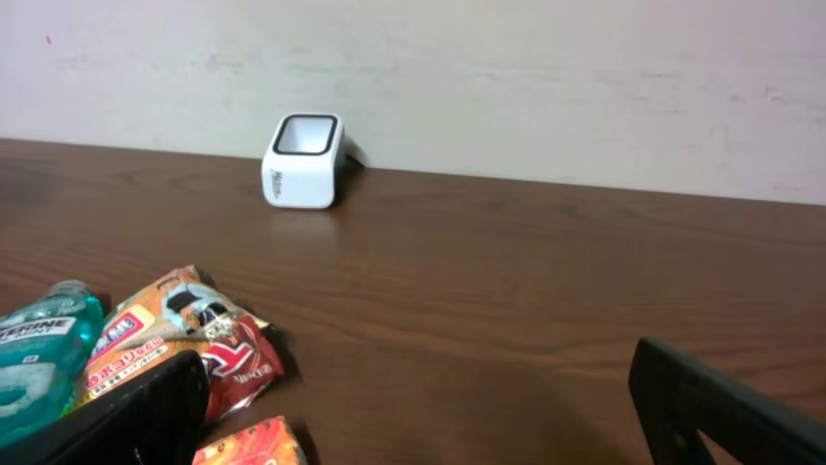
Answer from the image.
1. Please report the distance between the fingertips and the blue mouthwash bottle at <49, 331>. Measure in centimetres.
~27.6cm
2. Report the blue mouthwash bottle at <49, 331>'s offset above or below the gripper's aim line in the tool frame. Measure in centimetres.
down: 9.2cm
